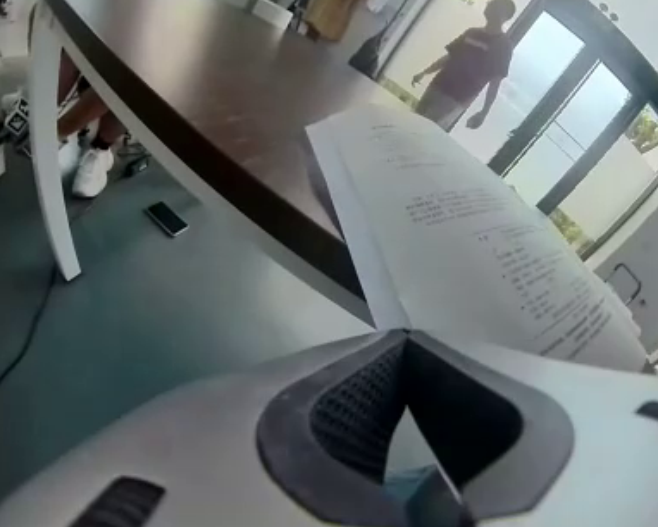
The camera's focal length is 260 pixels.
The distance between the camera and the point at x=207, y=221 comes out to 1.05 m.
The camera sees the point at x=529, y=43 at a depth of 1.49 m.
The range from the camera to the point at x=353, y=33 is 2.06 m.
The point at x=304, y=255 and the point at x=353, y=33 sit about 3.04 m from each other.
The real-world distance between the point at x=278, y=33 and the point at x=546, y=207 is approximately 3.20 m.
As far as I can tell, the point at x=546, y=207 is 2.28 m from the camera.
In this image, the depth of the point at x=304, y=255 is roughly 0.14 m.
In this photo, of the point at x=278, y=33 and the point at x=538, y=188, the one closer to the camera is the point at x=278, y=33.
